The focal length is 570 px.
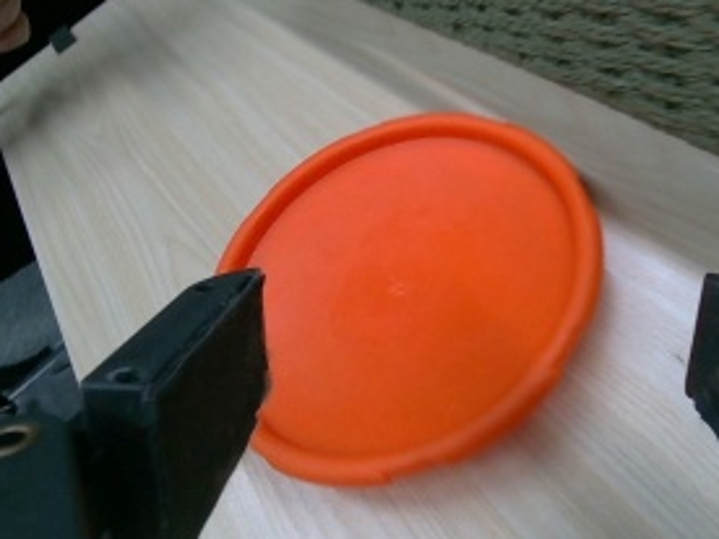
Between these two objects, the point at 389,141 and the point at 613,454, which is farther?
the point at 389,141

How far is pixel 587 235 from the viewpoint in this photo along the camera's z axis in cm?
17.3

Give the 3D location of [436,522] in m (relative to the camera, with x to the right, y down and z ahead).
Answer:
(0.023, 0.076, 0.169)

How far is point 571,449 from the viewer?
160mm

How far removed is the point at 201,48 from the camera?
415 millimetres

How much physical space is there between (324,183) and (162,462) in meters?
0.190

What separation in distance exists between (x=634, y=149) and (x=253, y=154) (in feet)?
0.639

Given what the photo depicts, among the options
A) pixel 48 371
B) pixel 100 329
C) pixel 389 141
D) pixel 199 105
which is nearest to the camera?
pixel 389 141

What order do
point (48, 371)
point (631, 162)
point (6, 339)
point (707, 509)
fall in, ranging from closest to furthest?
point (707, 509), point (631, 162), point (48, 371), point (6, 339)

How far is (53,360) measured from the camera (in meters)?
1.421

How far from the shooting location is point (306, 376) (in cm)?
21.1

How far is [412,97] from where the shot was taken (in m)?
0.279

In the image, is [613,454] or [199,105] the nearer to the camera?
[613,454]

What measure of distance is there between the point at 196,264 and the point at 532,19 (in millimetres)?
189

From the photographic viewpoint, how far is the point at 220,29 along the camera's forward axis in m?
0.417

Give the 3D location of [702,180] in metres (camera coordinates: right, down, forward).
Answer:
(0.119, -0.031, 0.183)

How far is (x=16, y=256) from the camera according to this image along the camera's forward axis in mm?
1376

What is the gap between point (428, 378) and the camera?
186 millimetres

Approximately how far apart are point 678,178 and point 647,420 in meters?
0.088

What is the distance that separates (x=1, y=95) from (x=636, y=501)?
0.592 meters

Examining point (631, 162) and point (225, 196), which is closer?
point (631, 162)

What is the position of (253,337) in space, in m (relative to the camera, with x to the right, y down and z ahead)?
(-0.017, 0.011, 0.093)

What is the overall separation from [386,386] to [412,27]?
213 mm
